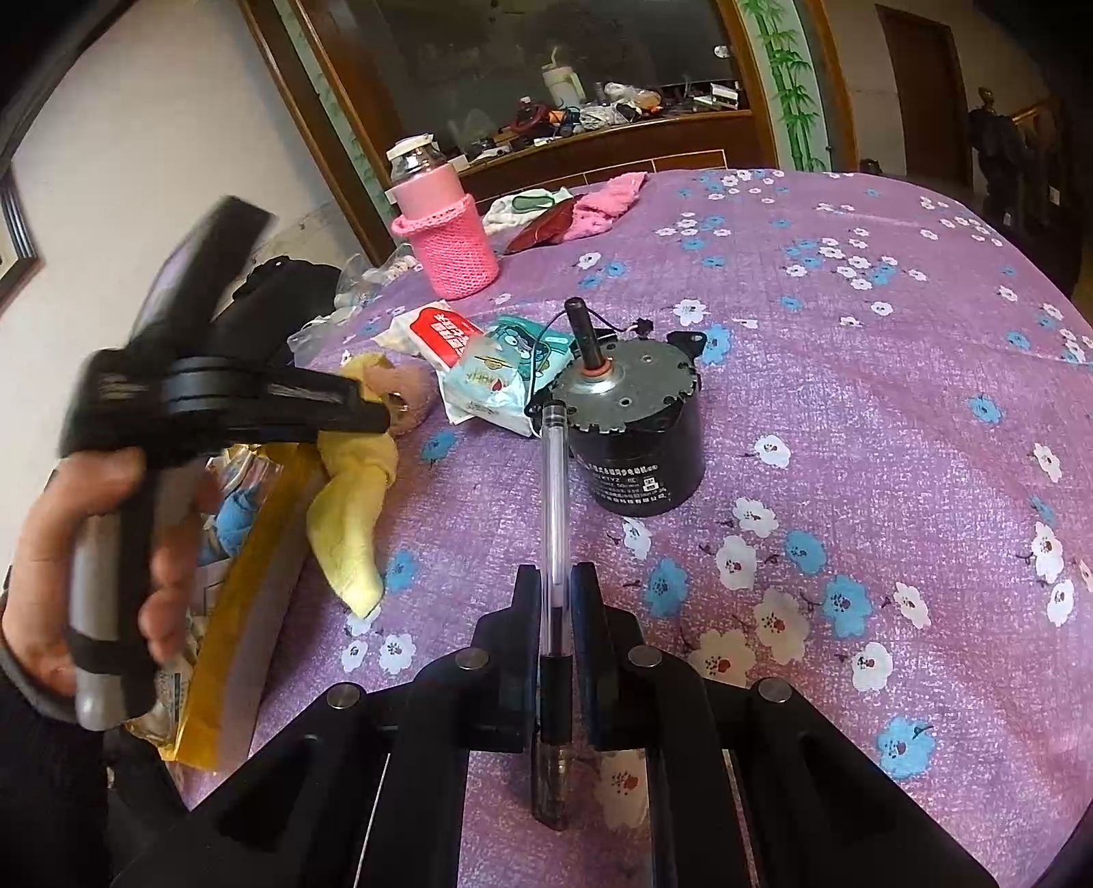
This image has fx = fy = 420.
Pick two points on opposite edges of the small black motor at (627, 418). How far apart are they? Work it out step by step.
Real size: about 7.1 cm
Edges: (606, 508), (646, 339)
Size in pixels = sqrt((646 - 606)^2 + (508 - 339)^2) = 174 px
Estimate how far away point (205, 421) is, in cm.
10.1
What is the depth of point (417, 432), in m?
0.268
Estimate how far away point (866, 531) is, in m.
0.132
